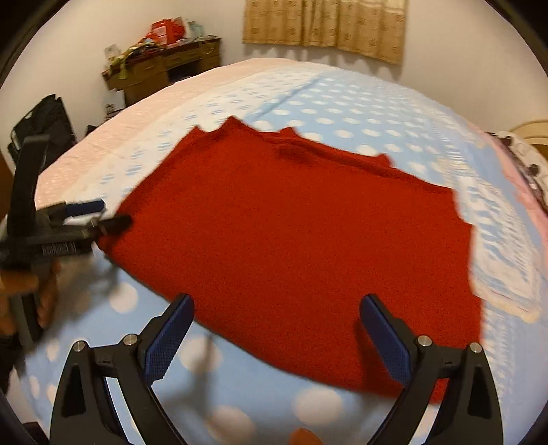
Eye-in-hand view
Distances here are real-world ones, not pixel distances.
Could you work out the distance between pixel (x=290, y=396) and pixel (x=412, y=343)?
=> 9 cm
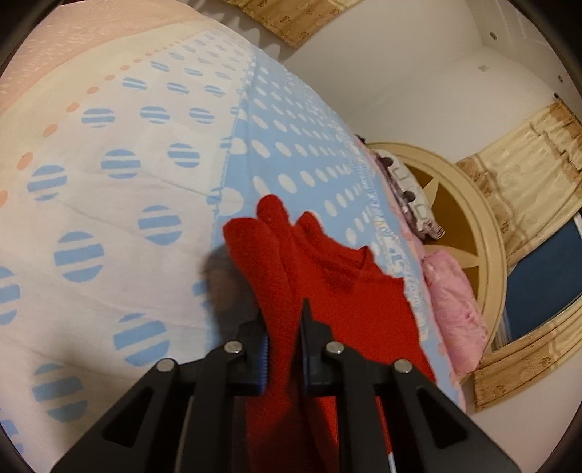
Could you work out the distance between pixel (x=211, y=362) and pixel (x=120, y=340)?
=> 6 cm
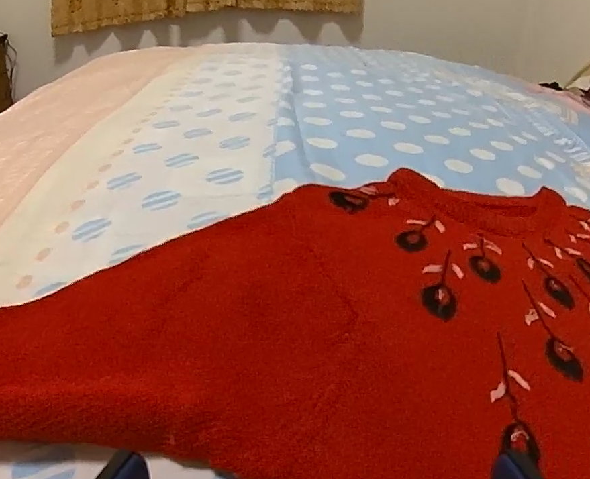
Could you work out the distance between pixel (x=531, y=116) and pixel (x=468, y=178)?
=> 42 cm
